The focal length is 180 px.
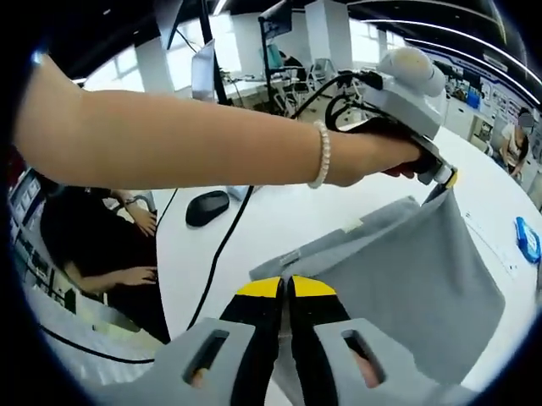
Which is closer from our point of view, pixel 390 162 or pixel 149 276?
pixel 390 162

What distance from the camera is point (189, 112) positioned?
93 millimetres

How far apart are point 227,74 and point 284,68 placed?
1.77 m

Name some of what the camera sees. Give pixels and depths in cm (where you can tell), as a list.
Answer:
- bead bracelet (324, 156)
- towel (406, 279)
- table (254, 223): 31.5 cm

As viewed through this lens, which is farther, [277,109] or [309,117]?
[309,117]

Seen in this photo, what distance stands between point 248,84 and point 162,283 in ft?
7.57

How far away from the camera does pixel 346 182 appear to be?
0.484 ft

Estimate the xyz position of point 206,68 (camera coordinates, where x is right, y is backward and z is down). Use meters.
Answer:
(-0.237, -0.427, -0.410)

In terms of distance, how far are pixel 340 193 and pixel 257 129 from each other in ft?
0.88

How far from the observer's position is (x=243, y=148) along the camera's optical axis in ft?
0.36

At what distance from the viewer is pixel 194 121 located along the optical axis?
9.4cm

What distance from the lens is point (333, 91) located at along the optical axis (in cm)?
294.0

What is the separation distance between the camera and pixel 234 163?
0.11 metres

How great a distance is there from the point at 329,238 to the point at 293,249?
0.194 feet

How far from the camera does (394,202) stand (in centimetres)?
30.2

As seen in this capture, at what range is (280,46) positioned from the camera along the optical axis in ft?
10.44

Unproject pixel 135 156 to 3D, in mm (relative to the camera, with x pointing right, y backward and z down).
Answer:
(-90, -82, -26)

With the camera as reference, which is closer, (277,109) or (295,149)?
(295,149)
